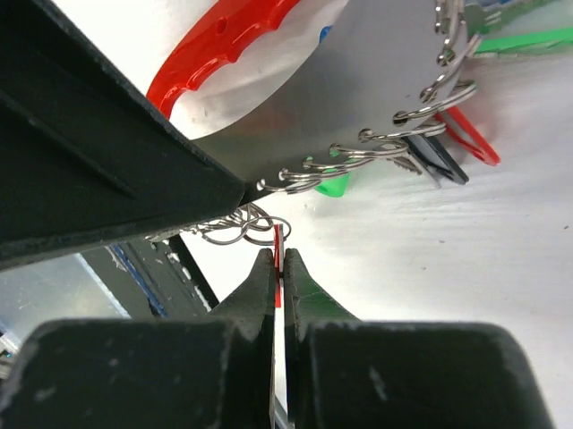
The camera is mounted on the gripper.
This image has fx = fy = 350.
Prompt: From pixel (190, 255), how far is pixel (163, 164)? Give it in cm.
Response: Just about 17.5 centimeters.

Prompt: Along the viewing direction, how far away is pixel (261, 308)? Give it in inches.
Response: I'd estimate 3.3 inches.

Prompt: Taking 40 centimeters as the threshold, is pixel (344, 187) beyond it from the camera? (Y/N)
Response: N

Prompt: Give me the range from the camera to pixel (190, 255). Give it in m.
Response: The camera is 0.265 meters from pixel (190, 255).

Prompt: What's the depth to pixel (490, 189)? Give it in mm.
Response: That's 151 millimeters.

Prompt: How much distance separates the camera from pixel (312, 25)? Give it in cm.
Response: Roughly 13.9 centimeters from the viewpoint.

